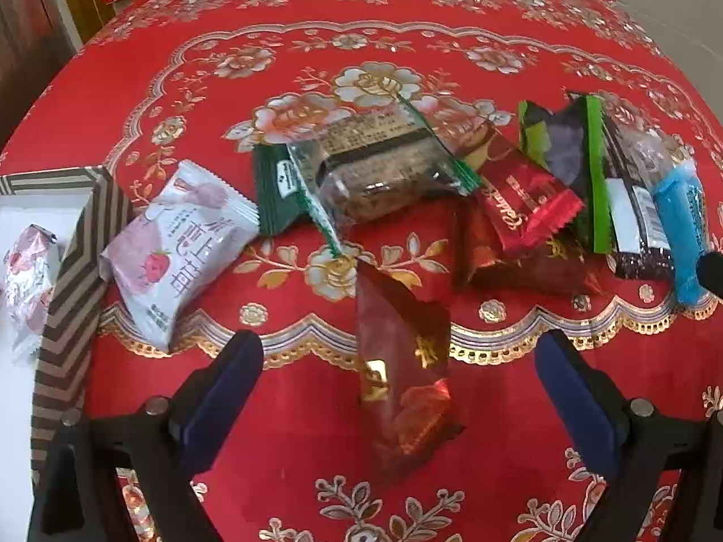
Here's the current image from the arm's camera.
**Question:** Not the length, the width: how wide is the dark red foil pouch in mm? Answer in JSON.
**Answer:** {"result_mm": 28}

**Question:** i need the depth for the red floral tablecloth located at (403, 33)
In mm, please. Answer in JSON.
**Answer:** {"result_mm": 261}

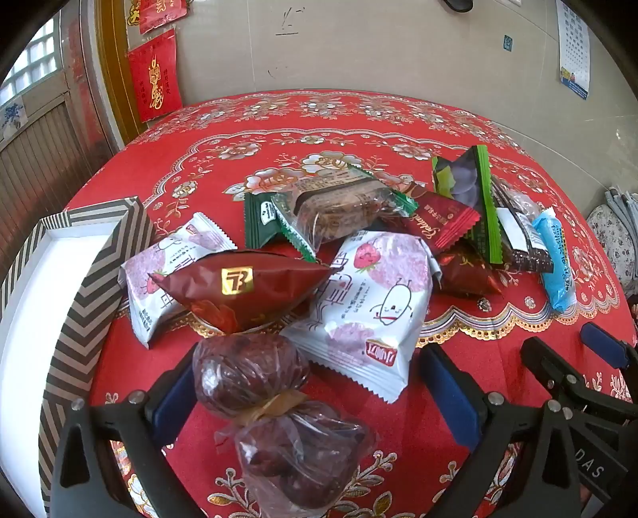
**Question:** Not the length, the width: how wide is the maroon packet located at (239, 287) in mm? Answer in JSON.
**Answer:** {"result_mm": 31}

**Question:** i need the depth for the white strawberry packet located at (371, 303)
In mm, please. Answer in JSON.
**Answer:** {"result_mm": 93}

